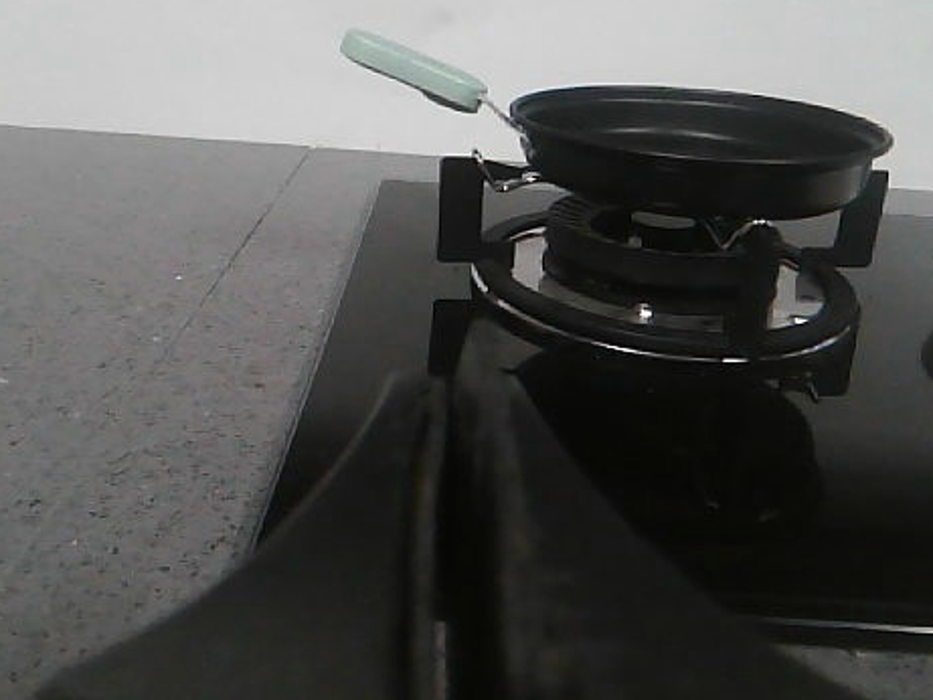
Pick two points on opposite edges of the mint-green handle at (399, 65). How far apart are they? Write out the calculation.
Actual span ≈ 6.0 cm
Opposite edges: (342, 40), (485, 102)
Apparent span = √((485 - 342)² + (102 - 40)²) = 156 px
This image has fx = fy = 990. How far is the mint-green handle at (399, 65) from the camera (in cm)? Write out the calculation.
Distance = focal length × actual span / apparent span = 990 × 6.0 / 156 = 38.1 cm
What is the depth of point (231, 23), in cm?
72.1
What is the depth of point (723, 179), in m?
0.38
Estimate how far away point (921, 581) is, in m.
0.27
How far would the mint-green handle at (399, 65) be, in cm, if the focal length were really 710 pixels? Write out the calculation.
Distance = focal length × actual span / apparent span = 710 × 6.0 / 156 = 27.3 cm
